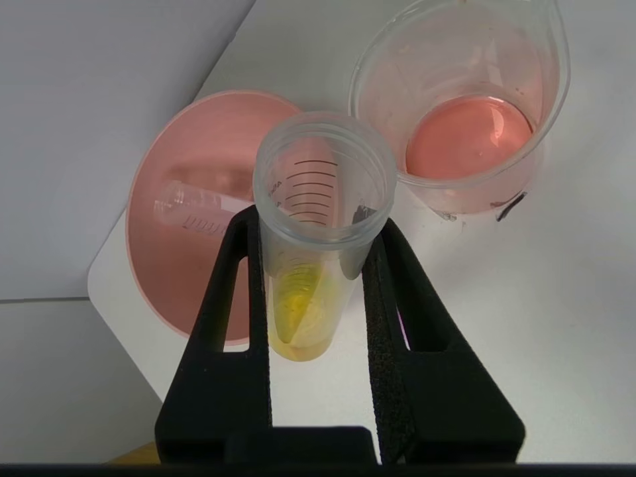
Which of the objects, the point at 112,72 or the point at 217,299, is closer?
the point at 217,299

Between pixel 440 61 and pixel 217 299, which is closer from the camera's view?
pixel 217 299

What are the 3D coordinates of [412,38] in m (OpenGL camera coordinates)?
(0.041, 0.087, -0.191)

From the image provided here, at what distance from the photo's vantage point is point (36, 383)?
430 mm

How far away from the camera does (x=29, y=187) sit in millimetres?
289

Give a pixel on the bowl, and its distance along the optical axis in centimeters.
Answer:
(165,278), 28.0 centimeters

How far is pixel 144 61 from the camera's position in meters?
0.299

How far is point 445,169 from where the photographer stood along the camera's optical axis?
10.70 inches

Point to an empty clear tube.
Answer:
[191,211]

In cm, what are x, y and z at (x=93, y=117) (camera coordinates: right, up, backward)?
(-16.4, 8.8, -29.5)

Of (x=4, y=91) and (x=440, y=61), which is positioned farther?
(x=4, y=91)

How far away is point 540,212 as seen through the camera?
0.254 metres

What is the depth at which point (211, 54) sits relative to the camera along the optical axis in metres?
0.343

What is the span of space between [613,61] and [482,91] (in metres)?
0.065

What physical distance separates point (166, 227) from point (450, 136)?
0.196m

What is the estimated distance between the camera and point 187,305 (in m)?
0.272

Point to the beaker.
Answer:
(461, 132)

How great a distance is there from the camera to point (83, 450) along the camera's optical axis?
621 mm

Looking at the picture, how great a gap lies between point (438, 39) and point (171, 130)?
166 mm

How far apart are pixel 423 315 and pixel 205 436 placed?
0.049 metres
